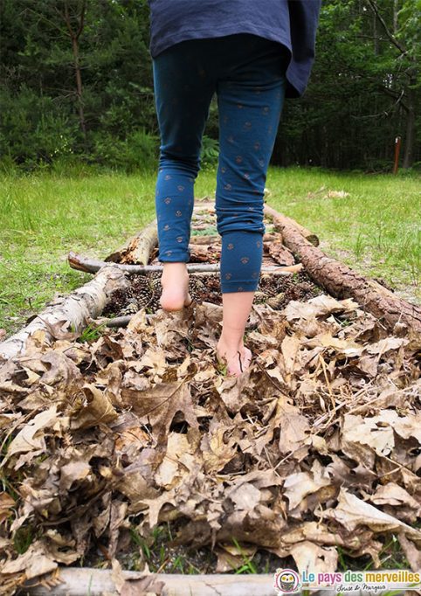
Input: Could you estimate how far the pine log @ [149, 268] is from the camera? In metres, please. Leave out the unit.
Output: 1.831
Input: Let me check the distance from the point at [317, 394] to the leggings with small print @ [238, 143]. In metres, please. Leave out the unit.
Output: 0.414
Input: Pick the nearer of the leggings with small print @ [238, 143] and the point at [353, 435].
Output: point at [353, 435]
